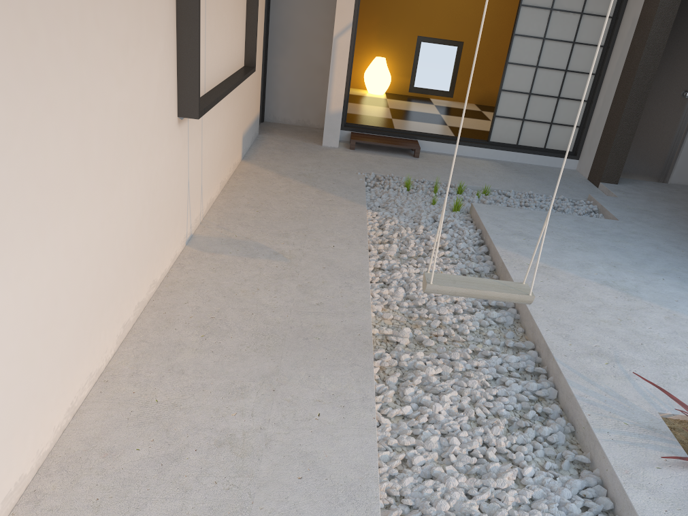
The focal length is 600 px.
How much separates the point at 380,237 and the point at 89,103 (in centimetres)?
239

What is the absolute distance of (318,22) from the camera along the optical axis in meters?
6.46

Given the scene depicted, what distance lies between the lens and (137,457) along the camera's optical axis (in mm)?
1926

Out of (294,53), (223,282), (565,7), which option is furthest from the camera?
(294,53)

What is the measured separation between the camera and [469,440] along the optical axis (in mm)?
2242

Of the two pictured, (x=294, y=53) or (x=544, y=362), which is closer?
(x=544, y=362)

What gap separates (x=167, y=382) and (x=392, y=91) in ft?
24.4

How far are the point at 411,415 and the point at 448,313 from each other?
3.11 ft

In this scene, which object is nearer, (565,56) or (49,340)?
(49,340)

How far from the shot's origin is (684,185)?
623 centimetres

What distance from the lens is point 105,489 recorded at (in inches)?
70.3

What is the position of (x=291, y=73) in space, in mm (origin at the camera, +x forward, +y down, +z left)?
(6667, -1963, 562)

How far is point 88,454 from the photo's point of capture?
75.3 inches

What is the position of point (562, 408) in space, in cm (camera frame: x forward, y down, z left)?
(255, 65, -95)

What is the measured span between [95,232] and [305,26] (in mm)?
4931

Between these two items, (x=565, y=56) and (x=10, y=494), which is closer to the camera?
(x=10, y=494)

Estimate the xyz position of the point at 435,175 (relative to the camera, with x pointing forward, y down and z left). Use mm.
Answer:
(5619, -748, -838)

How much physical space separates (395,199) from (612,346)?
2.38m

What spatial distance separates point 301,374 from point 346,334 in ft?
1.33

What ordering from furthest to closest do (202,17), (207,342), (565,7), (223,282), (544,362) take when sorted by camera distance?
(565,7)
(202,17)
(223,282)
(544,362)
(207,342)

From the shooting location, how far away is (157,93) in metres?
2.73

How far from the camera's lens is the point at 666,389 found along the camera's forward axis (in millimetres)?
2582

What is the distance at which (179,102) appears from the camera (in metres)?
3.07
